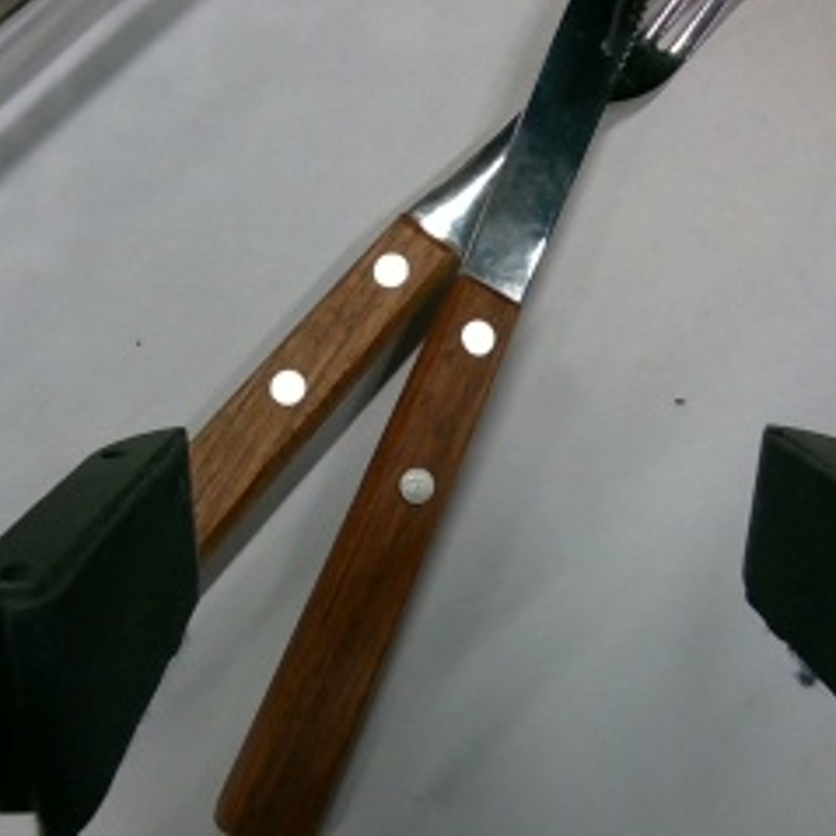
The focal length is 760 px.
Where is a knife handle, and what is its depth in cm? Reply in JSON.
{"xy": [274, 799], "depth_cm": 11.7}
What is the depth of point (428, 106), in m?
0.150
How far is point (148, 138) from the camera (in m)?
0.148
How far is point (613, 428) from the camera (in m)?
0.138
